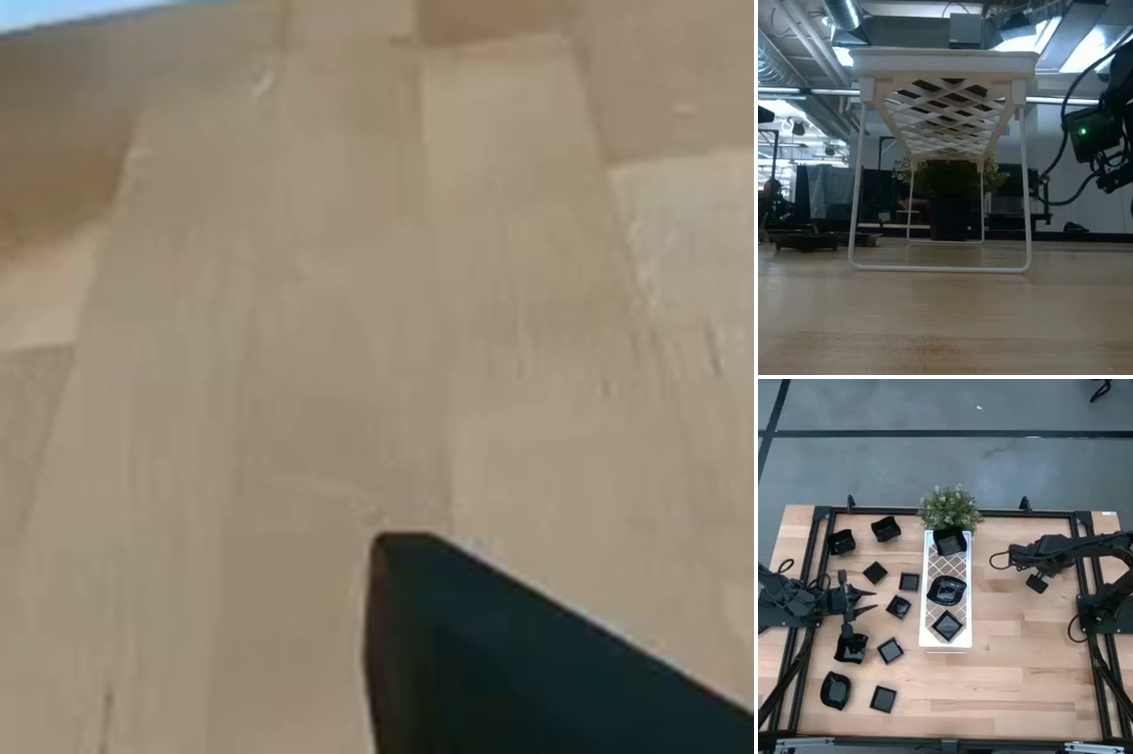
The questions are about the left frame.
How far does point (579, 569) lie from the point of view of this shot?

~32.9 cm

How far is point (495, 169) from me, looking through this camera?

~47.1 cm

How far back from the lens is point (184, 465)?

~37.1 cm

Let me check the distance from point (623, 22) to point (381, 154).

~10.4 cm

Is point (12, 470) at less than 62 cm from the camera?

yes

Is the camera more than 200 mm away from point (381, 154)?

yes

